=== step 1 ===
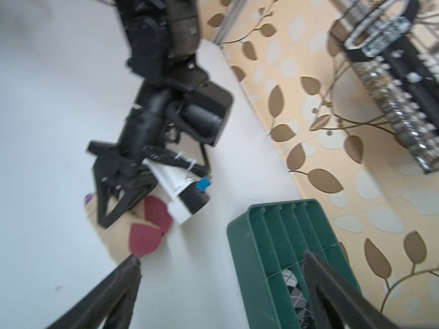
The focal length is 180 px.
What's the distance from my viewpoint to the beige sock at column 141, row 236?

252 millimetres from the camera.

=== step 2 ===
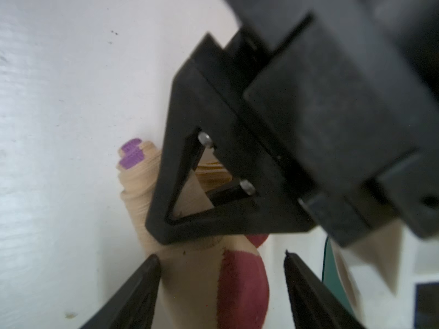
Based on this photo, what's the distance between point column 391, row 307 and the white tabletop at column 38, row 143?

Looks like 179 millimetres.

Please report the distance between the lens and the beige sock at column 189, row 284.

Looks like 96 millimetres.

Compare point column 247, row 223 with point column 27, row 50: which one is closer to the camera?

Point column 247, row 223 is closer.

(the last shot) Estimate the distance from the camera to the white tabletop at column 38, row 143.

Roughly 99 millimetres.

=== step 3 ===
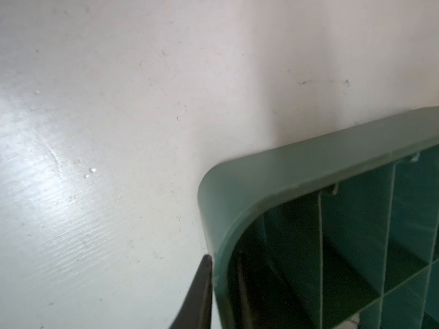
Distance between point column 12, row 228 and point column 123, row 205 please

~61 millimetres

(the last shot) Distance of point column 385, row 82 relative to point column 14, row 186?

317 millimetres

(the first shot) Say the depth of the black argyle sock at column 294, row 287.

About 356 millimetres from the camera.

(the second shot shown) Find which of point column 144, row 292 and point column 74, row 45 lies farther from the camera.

Point column 74, row 45, I'd say.

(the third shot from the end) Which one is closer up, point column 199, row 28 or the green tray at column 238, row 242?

Point column 199, row 28 is nearer.

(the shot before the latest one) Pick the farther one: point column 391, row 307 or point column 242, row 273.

Point column 242, row 273 is farther.

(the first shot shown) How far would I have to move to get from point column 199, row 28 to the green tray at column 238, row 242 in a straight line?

Around 332 millimetres.

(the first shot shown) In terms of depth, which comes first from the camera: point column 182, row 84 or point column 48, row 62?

It's point column 182, row 84.

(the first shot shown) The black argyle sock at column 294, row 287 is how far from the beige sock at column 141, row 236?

Roughly 298 millimetres.

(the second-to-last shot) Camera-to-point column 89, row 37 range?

The camera is 108 millimetres from point column 89, row 37.

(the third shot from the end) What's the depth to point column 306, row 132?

It's roughly 652 millimetres from the lens.

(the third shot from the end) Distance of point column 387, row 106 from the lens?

It's about 377 millimetres away.

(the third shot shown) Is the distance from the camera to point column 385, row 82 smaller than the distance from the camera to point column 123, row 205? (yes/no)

No

